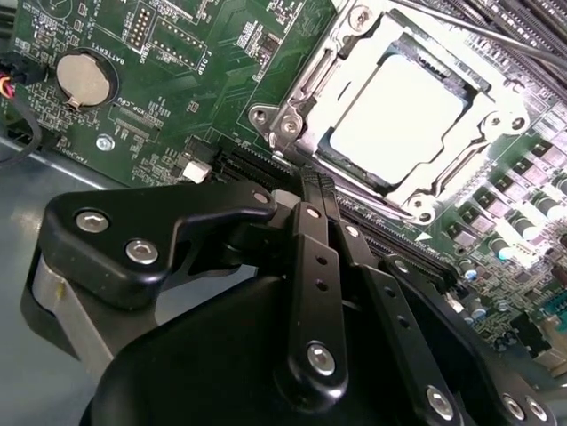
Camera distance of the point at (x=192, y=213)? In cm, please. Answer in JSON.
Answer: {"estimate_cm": 9.0}
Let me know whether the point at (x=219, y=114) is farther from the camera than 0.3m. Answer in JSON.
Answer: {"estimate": false}
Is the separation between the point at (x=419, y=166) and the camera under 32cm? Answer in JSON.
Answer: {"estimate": true}
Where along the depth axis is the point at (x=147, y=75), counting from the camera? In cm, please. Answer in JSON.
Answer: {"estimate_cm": 14.0}
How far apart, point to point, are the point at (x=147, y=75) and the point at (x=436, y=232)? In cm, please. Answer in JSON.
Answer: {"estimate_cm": 15.3}
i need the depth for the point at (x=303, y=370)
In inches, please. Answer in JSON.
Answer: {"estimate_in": 2.3}
